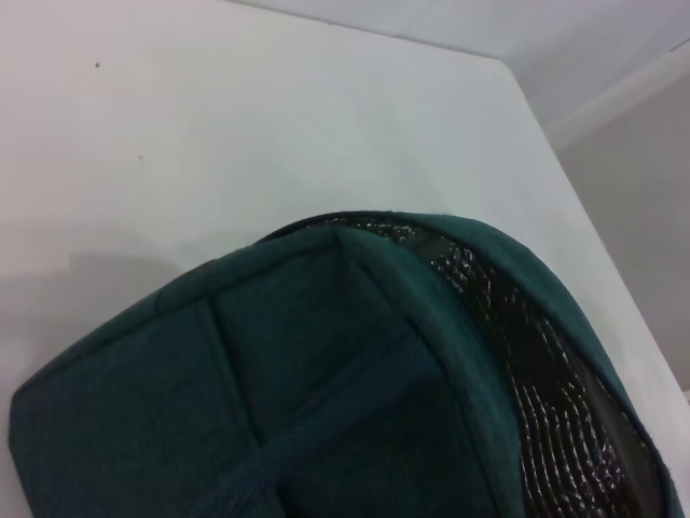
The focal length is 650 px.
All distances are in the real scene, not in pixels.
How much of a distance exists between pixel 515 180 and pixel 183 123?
0.44 m

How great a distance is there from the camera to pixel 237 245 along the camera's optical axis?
396mm

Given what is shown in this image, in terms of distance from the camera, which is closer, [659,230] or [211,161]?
[211,161]

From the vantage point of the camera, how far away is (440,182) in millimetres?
612

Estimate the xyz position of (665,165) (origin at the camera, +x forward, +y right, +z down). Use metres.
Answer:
(1.551, 0.765, -0.226)

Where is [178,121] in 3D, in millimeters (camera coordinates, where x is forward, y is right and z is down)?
(404, -98, -86)

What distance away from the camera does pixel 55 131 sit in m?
0.34

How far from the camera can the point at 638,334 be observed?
79.6cm

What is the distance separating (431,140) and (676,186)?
1.15 metres

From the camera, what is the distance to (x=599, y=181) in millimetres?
1644

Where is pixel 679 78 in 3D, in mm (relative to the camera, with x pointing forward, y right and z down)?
(1457, 750, -404)

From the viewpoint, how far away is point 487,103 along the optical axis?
76.8cm

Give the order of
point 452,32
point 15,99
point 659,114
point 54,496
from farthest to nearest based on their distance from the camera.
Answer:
point 659,114 > point 452,32 > point 15,99 > point 54,496

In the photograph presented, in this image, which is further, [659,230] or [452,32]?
[659,230]

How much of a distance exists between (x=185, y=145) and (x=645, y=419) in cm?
57.4

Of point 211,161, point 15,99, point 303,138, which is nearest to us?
point 15,99

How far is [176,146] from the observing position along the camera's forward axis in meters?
0.40

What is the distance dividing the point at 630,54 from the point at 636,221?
0.63 m

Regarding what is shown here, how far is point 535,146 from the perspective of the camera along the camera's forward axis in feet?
2.68

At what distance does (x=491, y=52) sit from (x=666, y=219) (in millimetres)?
981

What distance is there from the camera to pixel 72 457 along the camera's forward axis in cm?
24.2

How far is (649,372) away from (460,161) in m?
0.35

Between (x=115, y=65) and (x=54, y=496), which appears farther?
(x=115, y=65)
